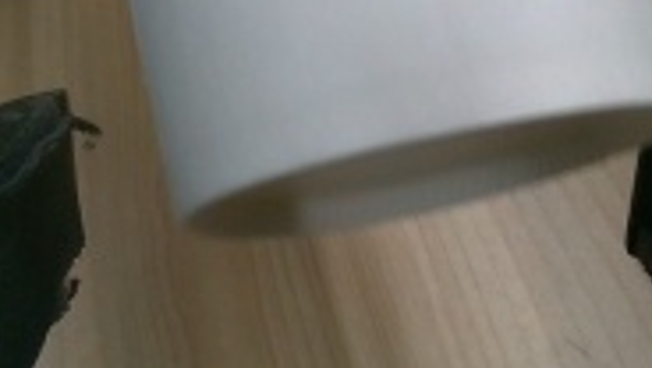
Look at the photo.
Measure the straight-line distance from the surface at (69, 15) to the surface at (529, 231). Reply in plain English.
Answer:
I'd say 0.169m.
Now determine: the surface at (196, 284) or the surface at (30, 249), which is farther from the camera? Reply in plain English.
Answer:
The farther one is the surface at (196, 284).
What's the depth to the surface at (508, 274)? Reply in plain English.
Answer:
Around 0.201m.
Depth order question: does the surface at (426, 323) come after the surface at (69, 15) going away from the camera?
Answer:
Nope.
